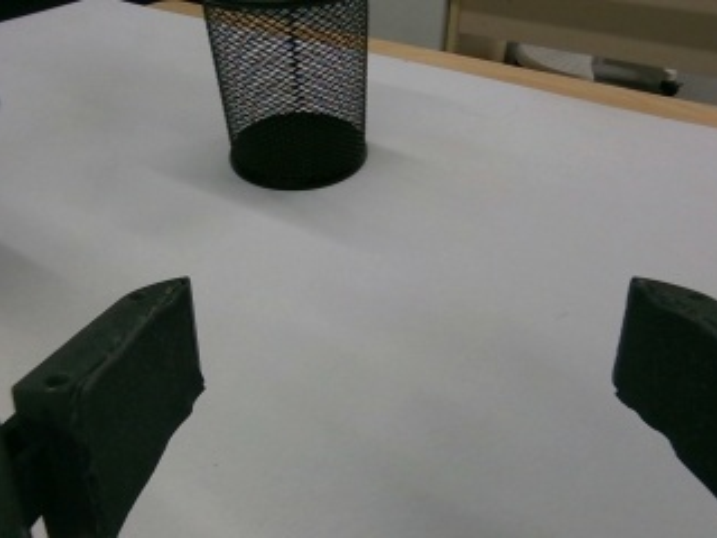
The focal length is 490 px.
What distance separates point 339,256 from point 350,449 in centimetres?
9.6

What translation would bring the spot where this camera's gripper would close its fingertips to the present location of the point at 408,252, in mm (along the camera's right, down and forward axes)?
(14, -14, 120)

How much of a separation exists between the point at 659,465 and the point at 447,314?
0.09m

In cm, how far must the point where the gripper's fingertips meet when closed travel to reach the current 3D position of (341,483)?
7.4

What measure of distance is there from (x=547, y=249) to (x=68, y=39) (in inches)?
18.78

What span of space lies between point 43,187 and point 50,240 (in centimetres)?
5.3

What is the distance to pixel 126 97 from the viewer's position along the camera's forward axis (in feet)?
1.19

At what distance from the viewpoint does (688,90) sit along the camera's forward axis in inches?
71.07

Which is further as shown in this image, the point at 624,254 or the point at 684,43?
the point at 684,43

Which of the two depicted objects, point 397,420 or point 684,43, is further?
point 684,43

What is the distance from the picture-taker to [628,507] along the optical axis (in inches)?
5.73

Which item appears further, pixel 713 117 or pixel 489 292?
pixel 713 117

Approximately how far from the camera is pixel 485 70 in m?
0.45

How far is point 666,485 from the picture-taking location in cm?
15.0

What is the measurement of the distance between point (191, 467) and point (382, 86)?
1.009 feet

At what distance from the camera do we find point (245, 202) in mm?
263

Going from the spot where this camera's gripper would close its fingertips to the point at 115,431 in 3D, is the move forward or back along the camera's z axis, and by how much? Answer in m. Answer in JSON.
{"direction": "back", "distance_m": 0.046}

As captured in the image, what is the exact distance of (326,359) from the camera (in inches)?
7.35

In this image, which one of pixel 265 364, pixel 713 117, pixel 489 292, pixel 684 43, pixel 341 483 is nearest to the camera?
pixel 341 483

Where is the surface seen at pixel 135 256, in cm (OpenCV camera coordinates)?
(-10.5, -0.6, 23.0)

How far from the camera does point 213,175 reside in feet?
0.93

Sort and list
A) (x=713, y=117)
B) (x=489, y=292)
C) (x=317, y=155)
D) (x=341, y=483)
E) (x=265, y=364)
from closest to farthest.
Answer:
(x=341, y=483) → (x=265, y=364) → (x=489, y=292) → (x=317, y=155) → (x=713, y=117)

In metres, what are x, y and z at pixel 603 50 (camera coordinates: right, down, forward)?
(0.641, -0.571, 1.258)

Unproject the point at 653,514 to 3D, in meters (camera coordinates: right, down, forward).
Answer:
(0.088, 0.074, 0.144)

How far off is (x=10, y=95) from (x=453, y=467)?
16.15 inches

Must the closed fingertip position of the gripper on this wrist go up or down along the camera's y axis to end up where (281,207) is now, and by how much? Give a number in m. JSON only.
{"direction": "up", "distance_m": 0.039}

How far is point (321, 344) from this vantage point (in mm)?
192
